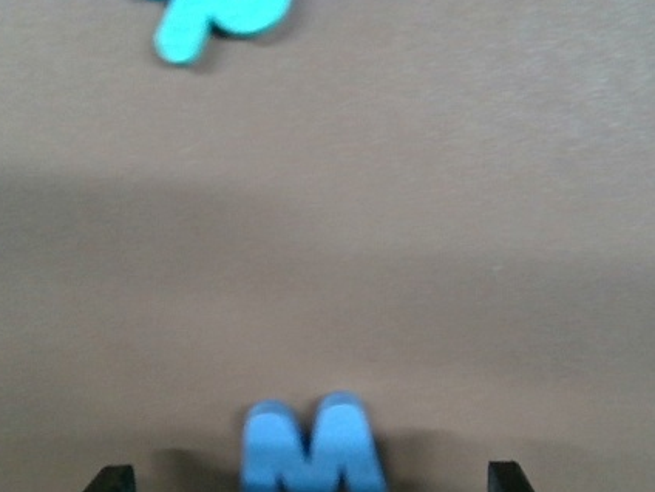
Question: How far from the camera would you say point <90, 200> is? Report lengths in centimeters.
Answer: 15.0 cm.

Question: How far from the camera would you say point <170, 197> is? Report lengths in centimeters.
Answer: 15.0 cm.

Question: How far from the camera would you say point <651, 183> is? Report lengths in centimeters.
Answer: 15.6 cm.

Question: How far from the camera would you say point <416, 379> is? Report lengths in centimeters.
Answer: 16.2 cm.

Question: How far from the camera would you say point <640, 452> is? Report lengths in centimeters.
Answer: 16.9 cm.

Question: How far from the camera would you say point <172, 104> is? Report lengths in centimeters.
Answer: 14.7 cm.

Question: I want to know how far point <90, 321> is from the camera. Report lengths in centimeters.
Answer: 15.5 cm.

